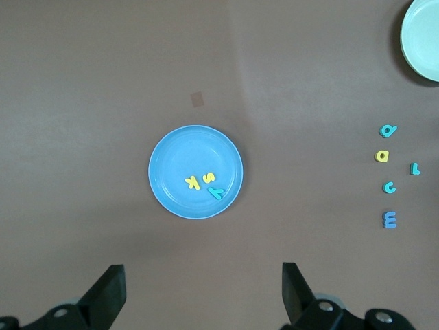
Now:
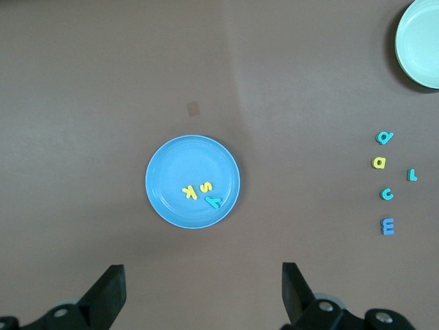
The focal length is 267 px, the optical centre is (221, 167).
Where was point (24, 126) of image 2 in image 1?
[27, 115]
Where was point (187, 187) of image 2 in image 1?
[190, 177]
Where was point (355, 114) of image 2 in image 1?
[359, 107]
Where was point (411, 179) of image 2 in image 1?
[414, 172]
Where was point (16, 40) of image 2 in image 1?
[20, 28]
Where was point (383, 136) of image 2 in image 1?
[387, 129]
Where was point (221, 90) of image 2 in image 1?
[226, 81]
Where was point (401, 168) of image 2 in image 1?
[404, 162]
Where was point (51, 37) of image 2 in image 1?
[55, 25]
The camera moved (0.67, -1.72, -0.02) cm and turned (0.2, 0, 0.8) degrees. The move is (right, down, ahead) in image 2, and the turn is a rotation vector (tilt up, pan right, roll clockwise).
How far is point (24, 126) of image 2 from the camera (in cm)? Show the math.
Same point in image 1: (27, 115)
Lens distortion: small
With the camera's turn undone = (27, 115) rotated by (-0.2, 0, -0.8) degrees = (26, 119)
Parallax in y = 119 - 126 = -7 px, too small to triangulate
Depth by eye ≈ 56.6 cm
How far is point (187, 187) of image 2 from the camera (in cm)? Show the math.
Same point in image 1: (190, 177)
Lens distortion: small
With the camera's turn undone = (190, 177) rotated by (-0.2, 0, -0.8) degrees = (190, 178)
Parallax in y = 178 - 187 = -9 px, too small to triangulate
Depth by eye ≈ 57.3 cm
